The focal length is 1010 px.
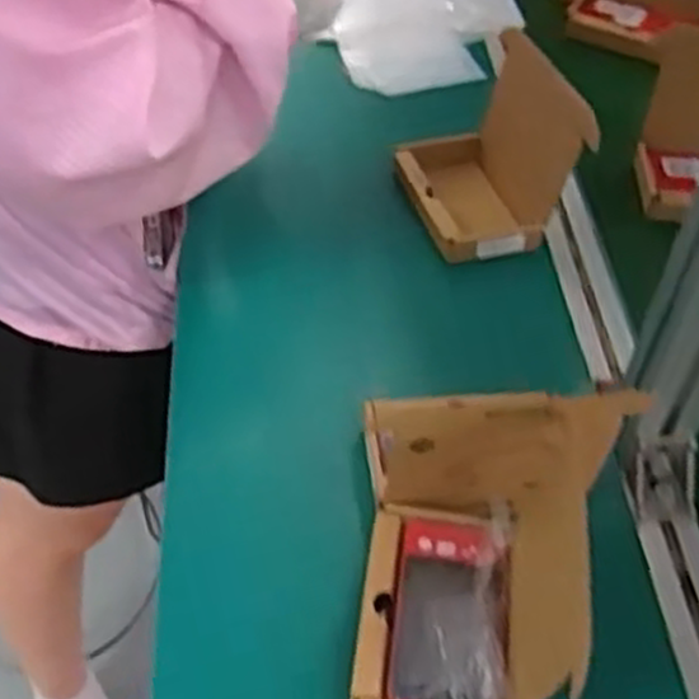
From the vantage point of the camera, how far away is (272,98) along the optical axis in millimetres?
704

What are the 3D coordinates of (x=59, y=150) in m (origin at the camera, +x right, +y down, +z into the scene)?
(-0.178, -0.122, 0.605)

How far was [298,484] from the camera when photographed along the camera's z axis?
2.369 ft

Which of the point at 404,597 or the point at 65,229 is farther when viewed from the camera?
the point at 65,229

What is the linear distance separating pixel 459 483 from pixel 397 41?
618 mm

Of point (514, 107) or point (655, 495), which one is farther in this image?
point (514, 107)

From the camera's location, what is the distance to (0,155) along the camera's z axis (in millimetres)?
609

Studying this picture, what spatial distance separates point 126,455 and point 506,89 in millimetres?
465

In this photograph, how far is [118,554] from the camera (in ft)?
4.917

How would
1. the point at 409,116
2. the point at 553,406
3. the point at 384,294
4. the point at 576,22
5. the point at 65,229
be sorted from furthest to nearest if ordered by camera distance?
the point at 576,22
the point at 409,116
the point at 384,294
the point at 65,229
the point at 553,406

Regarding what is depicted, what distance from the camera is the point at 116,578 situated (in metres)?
1.482

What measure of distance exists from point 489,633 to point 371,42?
70.5 cm

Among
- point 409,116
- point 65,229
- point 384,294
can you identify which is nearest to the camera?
point 65,229

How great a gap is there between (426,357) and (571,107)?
237 millimetres

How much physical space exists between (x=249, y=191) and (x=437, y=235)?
0.805ft

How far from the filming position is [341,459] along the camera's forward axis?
0.726m

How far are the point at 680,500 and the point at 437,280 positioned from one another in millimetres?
283

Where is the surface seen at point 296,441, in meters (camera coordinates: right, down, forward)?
(-0.040, 0.070, 0.760)

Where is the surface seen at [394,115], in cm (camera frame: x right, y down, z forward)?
(4.4, -23.4, 101.3)

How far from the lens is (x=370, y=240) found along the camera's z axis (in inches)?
36.26

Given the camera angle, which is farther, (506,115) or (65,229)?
(506,115)

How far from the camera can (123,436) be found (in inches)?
34.30

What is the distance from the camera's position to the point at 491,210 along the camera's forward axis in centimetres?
87.6
